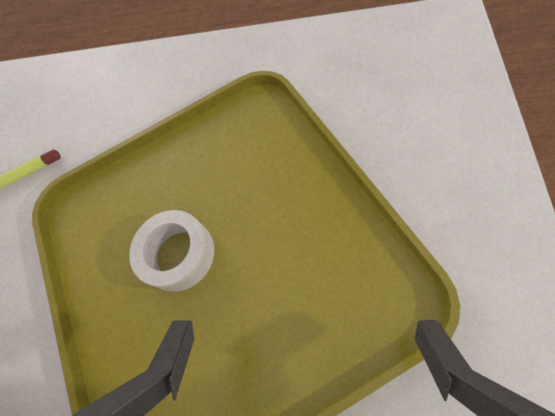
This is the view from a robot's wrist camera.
1. Report the depth value at the tray seen at (274, 278). Answer in cm.
approx. 21.5 centimetres
2. The surface at (315, 173) is how far from the camera? Answer in cm.
approx. 24.1 centimetres
3. Roughly how far is the surface at (65, 266) from the tray seen at (274, 278) in the actual scene? Answer in cm.
approx. 15.3 centimetres
4. How far is the surface at (495, 289) away from the surface at (157, 298)? Answer in cm.
approx. 20.5 centimetres
5. Looking at this photo, what's the depth of the surface at (65, 266)? Answer in cm.
approx. 24.5 centimetres
